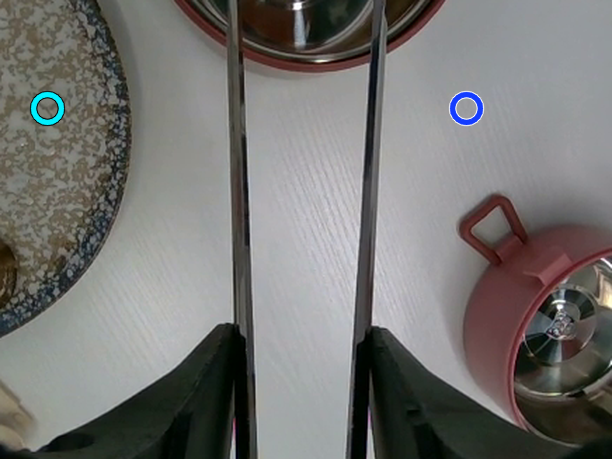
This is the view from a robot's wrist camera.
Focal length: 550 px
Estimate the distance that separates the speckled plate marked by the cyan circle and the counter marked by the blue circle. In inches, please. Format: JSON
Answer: {"result_in": 9.8}
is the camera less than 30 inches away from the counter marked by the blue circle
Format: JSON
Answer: {"result": true}
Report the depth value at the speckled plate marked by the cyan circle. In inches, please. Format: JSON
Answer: {"result_in": 12.3}
